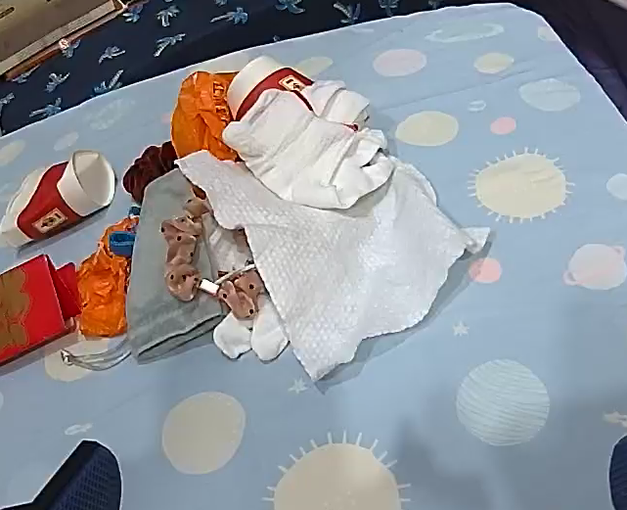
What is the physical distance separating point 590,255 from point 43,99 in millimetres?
678

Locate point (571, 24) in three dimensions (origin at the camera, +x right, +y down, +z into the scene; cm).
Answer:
(36.3, -33.2, 76.0)

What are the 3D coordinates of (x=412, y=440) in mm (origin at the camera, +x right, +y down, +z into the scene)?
(48, 92, 285)

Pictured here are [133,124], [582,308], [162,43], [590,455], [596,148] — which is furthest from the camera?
[162,43]

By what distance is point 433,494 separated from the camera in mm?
264

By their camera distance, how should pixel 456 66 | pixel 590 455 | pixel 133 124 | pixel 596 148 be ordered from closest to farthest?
pixel 590 455, pixel 596 148, pixel 456 66, pixel 133 124

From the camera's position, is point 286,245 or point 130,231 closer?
point 286,245

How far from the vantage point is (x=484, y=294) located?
33.2cm

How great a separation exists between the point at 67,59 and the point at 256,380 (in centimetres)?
65.0

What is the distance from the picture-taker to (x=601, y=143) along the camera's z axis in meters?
0.389

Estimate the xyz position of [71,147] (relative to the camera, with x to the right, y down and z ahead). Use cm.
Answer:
(-24.1, -10.6, 55.8)

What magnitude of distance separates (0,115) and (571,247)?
2.346 feet

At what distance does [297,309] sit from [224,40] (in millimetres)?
519

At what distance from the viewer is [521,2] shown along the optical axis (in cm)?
82.5

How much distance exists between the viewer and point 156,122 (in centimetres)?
54.0

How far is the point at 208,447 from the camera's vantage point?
12.20 inches

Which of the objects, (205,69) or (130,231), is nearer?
(130,231)

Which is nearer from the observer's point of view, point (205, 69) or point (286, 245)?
point (286, 245)

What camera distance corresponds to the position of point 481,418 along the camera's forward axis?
0.284m

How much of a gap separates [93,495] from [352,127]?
0.323 meters

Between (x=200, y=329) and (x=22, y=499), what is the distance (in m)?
0.155

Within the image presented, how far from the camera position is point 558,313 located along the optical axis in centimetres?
31.2

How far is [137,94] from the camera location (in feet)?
1.944
